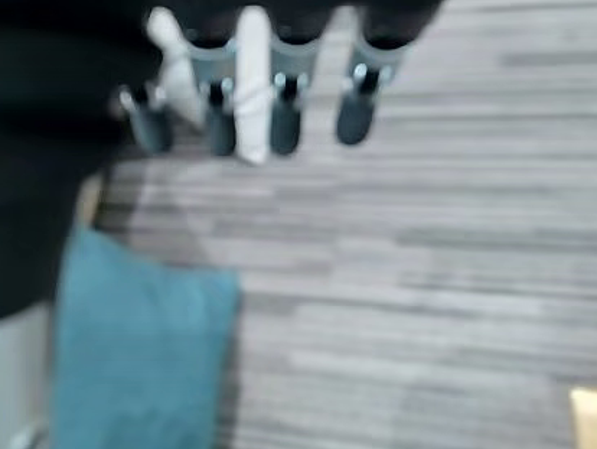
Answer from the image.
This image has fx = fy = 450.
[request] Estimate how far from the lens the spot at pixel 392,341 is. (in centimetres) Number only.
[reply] 59.5
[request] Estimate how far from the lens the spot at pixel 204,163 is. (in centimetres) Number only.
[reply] 74.5
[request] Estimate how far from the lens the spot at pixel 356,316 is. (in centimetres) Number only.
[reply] 61.4
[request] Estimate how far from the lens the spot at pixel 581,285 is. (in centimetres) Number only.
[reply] 59.1
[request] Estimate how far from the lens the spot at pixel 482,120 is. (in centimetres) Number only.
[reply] 70.1
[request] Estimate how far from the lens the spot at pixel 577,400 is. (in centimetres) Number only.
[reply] 54.3
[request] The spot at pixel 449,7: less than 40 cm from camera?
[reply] no
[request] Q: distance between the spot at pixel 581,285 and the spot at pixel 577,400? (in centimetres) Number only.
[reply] 13.6
